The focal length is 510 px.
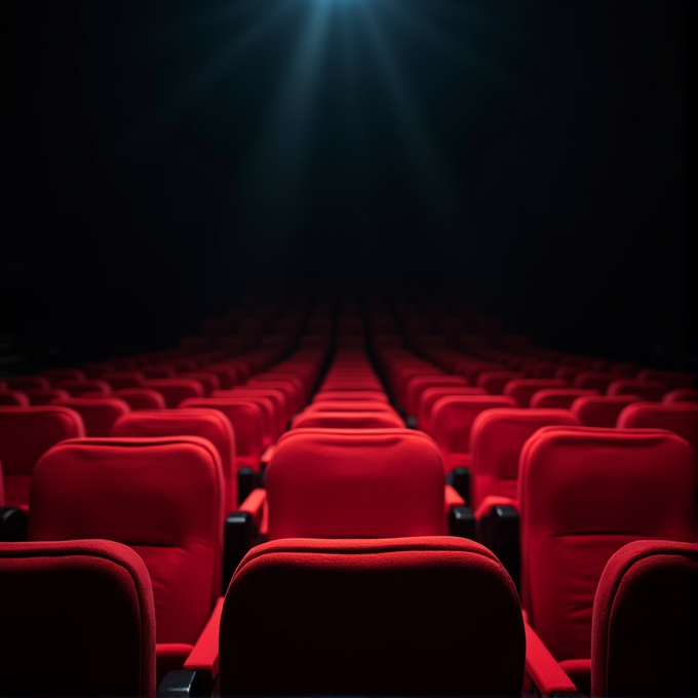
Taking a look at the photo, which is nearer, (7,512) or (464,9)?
(7,512)

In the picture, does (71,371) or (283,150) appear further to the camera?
(283,150)

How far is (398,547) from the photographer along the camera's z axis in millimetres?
691

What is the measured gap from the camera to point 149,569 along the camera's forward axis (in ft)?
4.18

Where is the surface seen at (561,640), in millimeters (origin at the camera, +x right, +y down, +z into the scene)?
(530, 724, 1261)

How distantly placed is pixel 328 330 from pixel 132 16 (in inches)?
260

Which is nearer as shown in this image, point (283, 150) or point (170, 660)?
point (170, 660)

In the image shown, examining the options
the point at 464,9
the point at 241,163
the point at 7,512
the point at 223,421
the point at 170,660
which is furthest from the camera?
the point at 241,163

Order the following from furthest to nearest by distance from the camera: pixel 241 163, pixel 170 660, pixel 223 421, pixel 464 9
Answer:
pixel 241 163, pixel 464 9, pixel 223 421, pixel 170 660

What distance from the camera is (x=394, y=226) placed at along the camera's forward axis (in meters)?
16.5

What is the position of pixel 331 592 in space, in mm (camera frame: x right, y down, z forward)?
(-24, 319, 663)

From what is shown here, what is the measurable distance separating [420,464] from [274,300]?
11478 millimetres

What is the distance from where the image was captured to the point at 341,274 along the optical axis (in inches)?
634

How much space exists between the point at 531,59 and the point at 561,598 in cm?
1235

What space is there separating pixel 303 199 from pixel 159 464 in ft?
52.4

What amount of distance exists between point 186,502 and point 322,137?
648 inches

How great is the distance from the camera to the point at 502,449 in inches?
75.1

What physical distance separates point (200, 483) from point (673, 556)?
104 centimetres

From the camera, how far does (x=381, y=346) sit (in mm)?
8289

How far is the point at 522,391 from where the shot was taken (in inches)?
121

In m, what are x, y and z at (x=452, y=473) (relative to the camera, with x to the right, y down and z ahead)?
(0.43, 0.52, 2.12)

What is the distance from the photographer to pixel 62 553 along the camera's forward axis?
690mm

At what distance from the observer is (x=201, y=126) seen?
1279 centimetres
